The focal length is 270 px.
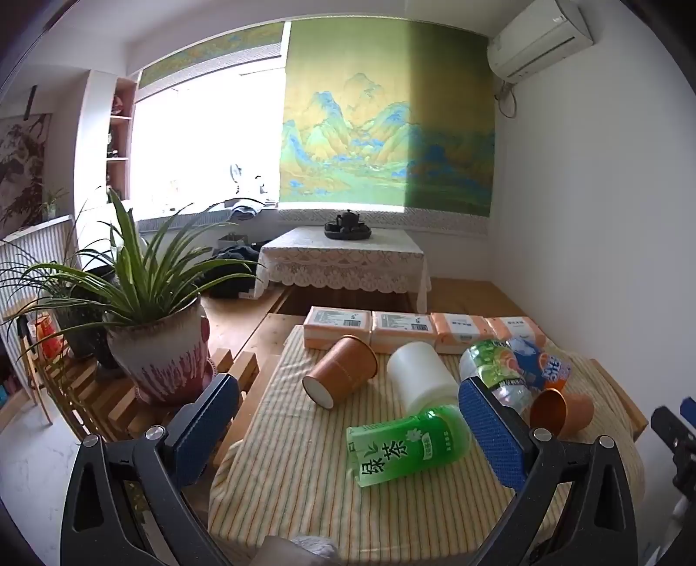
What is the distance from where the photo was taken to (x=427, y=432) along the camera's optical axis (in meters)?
0.226

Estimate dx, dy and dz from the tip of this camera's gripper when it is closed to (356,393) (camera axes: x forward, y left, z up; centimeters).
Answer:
(23.1, -1.0, -10.1)

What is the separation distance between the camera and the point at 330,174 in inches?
64.46

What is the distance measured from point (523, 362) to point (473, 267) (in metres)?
1.631

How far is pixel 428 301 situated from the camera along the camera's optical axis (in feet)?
4.780

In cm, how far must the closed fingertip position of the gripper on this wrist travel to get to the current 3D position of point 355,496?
18.4

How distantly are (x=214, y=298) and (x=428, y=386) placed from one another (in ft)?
4.580

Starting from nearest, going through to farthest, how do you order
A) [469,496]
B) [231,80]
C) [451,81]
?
[469,496], [451,81], [231,80]

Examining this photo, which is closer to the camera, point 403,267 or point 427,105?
point 403,267

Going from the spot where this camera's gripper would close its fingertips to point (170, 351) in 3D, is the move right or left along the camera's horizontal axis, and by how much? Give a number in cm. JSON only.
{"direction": "left", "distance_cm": 21.9}

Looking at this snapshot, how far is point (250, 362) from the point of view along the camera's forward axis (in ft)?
1.494

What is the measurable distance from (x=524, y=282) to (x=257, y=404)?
1.590 m

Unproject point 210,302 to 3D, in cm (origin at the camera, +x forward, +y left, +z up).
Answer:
(133.1, 76.4, -3.0)

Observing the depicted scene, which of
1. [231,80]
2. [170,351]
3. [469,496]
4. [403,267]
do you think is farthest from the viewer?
[231,80]

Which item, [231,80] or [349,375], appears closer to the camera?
[349,375]

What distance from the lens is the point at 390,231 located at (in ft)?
5.238

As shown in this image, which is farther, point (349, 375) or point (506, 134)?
point (506, 134)

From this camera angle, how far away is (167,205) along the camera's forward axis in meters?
2.287

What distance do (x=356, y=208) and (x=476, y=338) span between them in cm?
145.3

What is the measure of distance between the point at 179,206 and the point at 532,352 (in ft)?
10.116

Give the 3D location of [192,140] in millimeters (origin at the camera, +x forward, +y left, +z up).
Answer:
(2023, 1583, 1583)

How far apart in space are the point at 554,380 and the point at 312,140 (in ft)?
5.888

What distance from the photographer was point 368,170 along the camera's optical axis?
5.290ft

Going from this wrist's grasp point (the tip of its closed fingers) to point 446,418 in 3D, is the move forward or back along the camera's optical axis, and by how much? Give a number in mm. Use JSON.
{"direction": "forward", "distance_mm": 105}

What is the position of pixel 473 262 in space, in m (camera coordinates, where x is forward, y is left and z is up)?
(1.798, -0.903, 0.256)

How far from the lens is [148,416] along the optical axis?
29.0cm

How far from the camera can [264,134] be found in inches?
79.00
